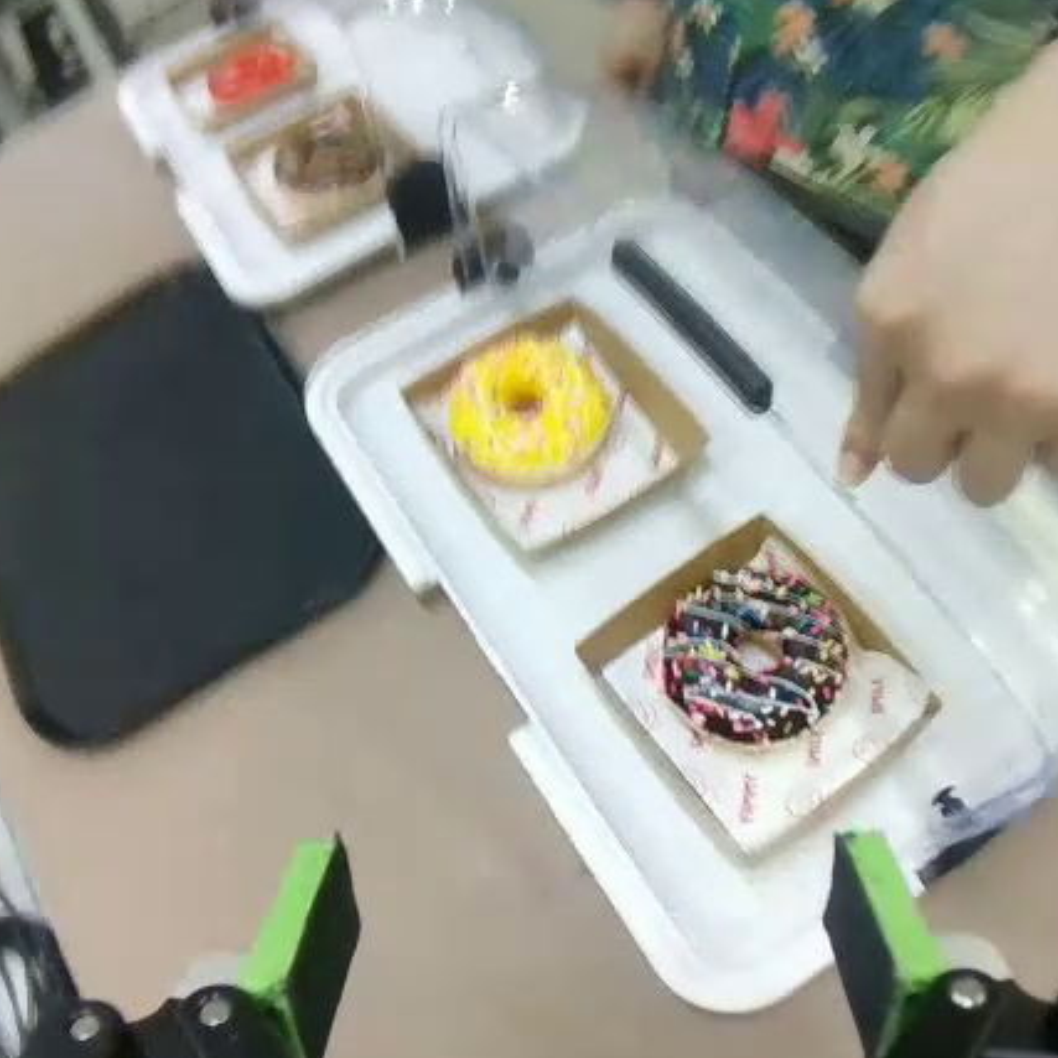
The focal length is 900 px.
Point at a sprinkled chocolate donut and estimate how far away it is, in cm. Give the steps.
Pixel: (749, 707)
Opposite edges: (662, 656), (846, 656)
Apparent span = 846 − 662 = 184 px
Physical span ≈ 8.4 cm
Distance from the camera = focal length × physical span / apparent span = 900 × 8.4 / 184 = 41.1 cm
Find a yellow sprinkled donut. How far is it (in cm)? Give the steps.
Pixel: (531, 410)
Opposite edges: (459, 447), (599, 377)
Apparent span = √((599 − 459)² + (447 − 377)²) = 157 px
Physical span ≈ 8.6 cm
Distance from the camera = focal length × physical span / apparent span = 900 × 8.6 / 157 = 49.3 cm
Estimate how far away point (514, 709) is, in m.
0.460
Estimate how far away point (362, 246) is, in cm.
58.9
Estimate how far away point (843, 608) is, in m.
0.411
